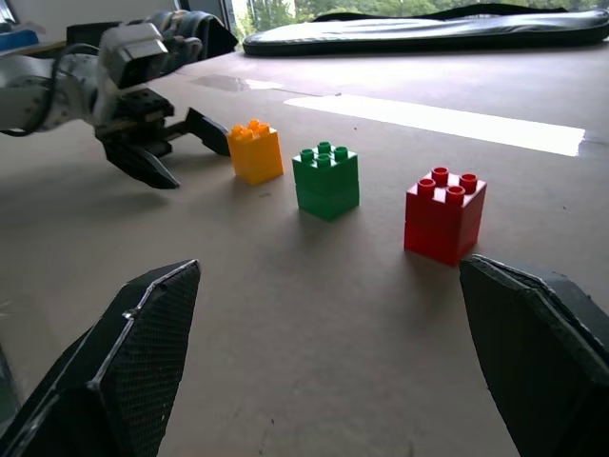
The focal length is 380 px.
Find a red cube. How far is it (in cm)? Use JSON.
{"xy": [444, 213], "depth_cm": 19.1}
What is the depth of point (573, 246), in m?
0.20
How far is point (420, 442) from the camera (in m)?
0.13
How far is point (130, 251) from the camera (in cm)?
25.4
